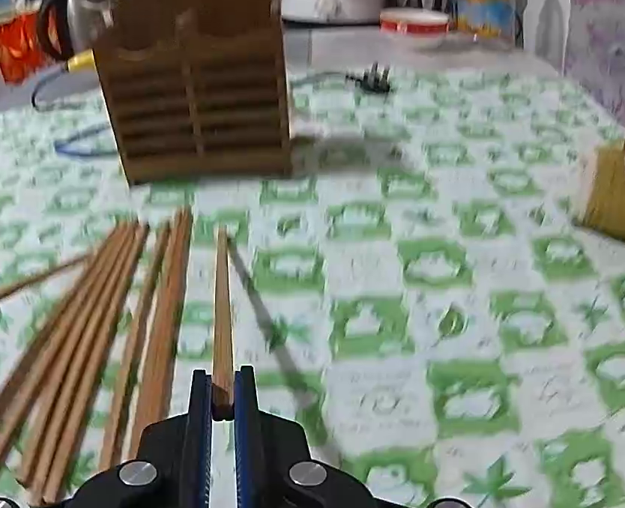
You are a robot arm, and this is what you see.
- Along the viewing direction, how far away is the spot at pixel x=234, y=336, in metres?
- 0.237m.
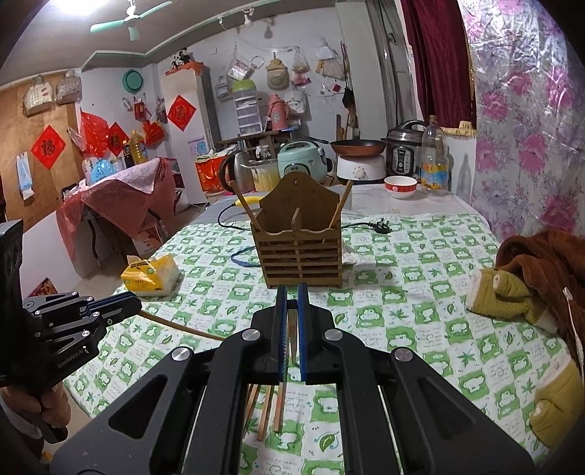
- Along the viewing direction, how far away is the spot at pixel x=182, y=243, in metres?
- 0.637m.
